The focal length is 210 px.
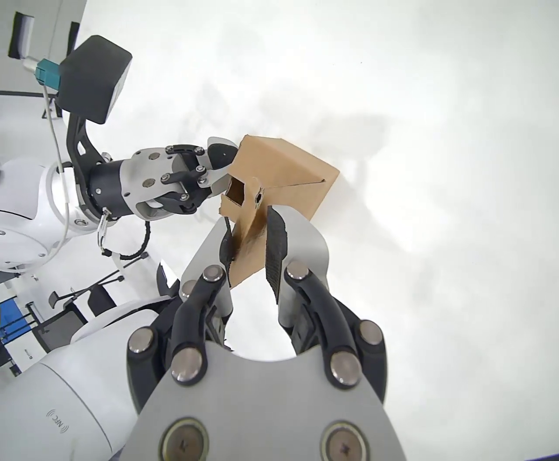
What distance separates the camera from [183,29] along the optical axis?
10.09 inches

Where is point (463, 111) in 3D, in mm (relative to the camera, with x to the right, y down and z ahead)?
(165, -96, 169)

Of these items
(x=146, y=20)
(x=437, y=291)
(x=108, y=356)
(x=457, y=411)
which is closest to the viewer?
(x=437, y=291)

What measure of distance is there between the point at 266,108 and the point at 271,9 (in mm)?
100

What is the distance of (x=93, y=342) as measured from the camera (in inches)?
14.00

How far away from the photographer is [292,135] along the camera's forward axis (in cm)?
24.2

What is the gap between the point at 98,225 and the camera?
8.00 inches

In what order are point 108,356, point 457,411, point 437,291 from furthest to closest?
point 108,356 → point 457,411 → point 437,291

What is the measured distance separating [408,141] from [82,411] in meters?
0.571

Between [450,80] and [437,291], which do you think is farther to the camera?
[437,291]

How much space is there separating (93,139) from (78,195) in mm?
301

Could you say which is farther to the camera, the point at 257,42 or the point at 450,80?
the point at 257,42

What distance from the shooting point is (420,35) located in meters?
0.166

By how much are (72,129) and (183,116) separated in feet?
0.513

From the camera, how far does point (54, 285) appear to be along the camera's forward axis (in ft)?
8.637

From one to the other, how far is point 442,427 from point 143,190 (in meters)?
0.489

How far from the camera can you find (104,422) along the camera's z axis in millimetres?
301

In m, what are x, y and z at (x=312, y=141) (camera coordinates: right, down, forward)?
(0.043, -0.090, 0.234)

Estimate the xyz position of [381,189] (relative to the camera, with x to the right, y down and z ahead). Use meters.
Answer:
(0.113, -0.034, 0.217)

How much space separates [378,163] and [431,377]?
11.04 inches

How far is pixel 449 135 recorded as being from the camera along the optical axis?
0.585ft

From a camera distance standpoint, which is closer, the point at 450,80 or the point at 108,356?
the point at 450,80

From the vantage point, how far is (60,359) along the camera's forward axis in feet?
1.057
